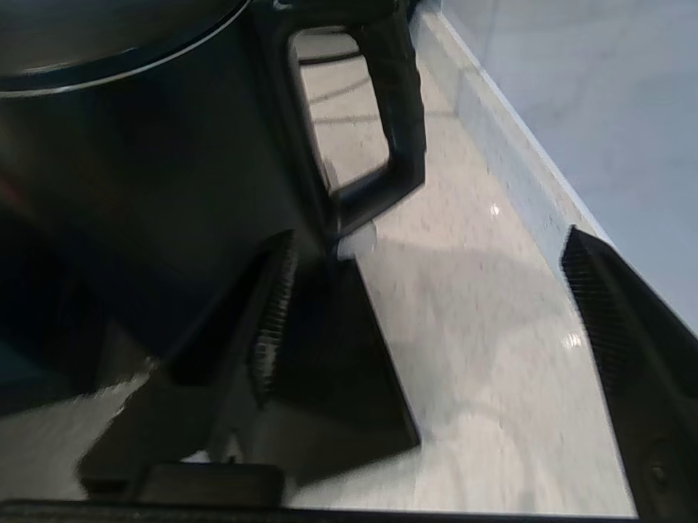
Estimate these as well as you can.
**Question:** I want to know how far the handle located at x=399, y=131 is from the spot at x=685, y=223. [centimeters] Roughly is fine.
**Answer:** 15 cm.

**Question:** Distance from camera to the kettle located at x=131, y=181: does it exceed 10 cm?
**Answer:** Yes.

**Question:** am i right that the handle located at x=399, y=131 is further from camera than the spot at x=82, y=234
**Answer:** Yes.

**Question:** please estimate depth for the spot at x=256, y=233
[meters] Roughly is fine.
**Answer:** 0.22 m.

